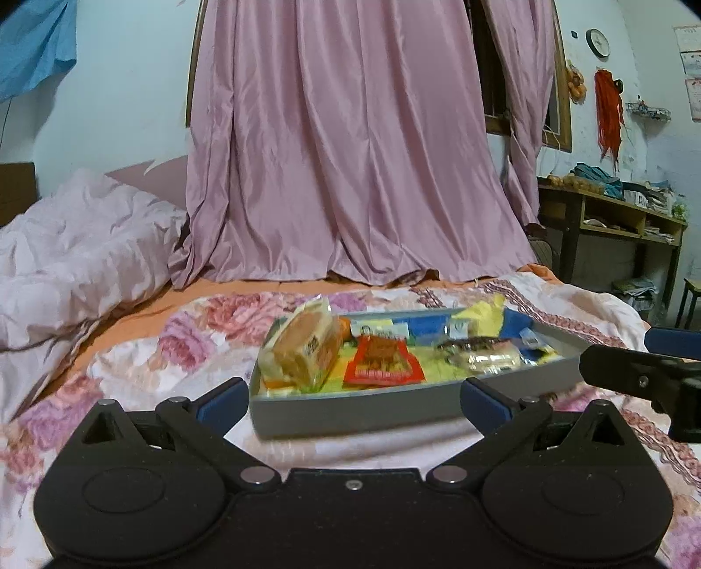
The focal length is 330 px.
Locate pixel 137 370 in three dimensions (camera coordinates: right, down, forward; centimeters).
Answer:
(-30.4, 9.5, 38.0)

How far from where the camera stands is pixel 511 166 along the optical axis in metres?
1.18

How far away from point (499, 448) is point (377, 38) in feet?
3.96

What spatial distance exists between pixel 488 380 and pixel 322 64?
1.01 m

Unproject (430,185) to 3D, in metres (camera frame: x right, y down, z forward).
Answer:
(0.236, -0.362, 0.949)

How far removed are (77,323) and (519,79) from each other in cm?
164.0

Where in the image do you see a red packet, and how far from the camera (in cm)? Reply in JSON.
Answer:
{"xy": [382, 361], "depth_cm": 36.5}

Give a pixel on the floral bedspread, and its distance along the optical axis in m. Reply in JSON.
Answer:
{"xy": [175, 350], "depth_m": 0.413}

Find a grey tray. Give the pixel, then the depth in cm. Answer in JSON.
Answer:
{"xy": [364, 409], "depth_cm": 24.3}

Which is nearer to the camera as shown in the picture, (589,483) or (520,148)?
(589,483)

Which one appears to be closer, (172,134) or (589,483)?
(589,483)

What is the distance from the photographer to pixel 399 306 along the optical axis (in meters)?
0.57

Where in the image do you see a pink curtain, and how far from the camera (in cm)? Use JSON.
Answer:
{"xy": [351, 153], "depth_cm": 87.7}

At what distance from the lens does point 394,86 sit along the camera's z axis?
0.90m

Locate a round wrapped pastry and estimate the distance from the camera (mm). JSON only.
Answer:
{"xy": [484, 355], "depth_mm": 330}

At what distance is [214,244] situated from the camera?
90.4 centimetres

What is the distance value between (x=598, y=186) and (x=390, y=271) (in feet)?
3.22

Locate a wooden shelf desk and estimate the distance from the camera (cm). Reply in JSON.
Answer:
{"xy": [614, 219], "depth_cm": 117.2}

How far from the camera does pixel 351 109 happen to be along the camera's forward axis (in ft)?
2.86

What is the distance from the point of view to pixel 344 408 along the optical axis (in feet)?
0.79

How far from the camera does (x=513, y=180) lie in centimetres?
114.1

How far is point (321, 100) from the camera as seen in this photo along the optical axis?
843 mm

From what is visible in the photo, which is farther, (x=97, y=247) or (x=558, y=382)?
(x=97, y=247)
